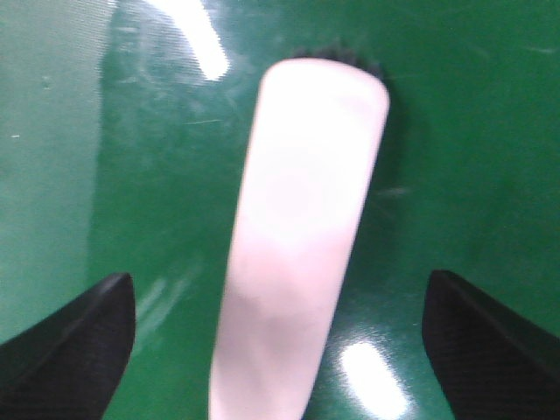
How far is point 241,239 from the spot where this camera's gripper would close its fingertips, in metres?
0.030

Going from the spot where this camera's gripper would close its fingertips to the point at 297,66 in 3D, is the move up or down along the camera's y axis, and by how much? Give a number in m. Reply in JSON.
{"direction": "up", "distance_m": 0.067}

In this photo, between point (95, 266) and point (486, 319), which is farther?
point (95, 266)

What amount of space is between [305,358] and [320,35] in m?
0.123

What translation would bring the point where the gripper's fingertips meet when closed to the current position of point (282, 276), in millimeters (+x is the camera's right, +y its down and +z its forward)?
(1, -3, 21)

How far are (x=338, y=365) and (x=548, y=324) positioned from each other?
101 mm

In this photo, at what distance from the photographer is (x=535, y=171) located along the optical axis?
181 mm

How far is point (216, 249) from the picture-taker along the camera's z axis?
205 millimetres

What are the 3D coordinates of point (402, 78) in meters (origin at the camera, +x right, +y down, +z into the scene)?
(0.049, -0.047, 0.175)

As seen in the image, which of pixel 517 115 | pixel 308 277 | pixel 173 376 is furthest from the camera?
pixel 173 376

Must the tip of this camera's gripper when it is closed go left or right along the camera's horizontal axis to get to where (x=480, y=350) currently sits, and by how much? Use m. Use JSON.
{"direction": "right", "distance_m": 0.042}

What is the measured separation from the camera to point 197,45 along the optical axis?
0.582 feet

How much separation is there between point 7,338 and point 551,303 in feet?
0.900

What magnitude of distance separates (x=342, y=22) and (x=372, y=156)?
0.069m

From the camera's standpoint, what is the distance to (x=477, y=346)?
3.65 inches

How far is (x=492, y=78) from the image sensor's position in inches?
6.75

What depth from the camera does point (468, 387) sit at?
92mm

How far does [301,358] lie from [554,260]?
125 mm

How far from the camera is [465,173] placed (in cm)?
18.4

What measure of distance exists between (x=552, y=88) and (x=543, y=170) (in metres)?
0.033

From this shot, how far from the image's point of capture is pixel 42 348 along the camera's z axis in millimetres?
79

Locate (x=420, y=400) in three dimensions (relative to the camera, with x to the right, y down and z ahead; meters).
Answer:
(0.072, 0.105, 0.222)

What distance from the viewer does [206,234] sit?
0.203 m

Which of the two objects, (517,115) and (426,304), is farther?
(517,115)

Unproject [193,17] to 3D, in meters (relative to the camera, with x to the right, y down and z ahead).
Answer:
(-0.034, -0.072, 0.174)

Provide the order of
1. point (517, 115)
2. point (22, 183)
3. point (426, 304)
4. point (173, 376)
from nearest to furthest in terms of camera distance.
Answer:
point (426, 304)
point (517, 115)
point (22, 183)
point (173, 376)
